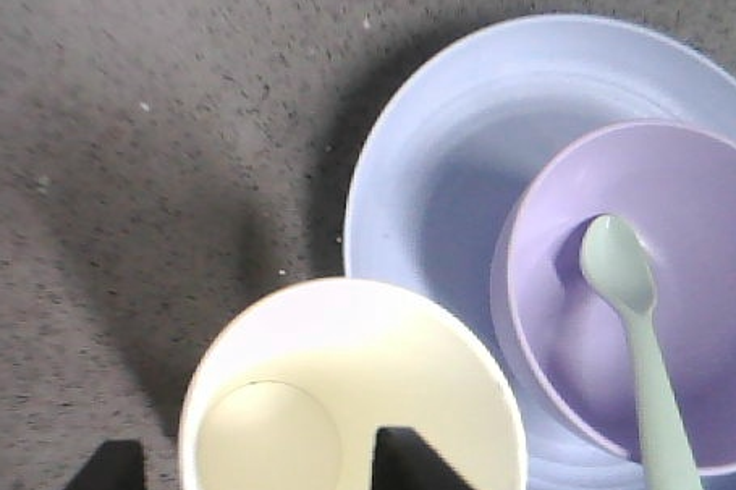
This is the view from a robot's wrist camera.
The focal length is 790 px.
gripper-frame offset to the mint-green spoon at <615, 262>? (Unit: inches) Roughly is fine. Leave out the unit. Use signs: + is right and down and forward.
+6, +2, +8
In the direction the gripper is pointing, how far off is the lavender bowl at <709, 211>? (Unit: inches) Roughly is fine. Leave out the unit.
8
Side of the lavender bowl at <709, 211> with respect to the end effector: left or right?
right
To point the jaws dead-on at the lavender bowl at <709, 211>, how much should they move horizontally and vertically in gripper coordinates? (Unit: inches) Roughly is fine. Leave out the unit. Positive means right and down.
+7, +1
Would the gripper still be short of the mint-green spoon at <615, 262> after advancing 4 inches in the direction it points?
Yes
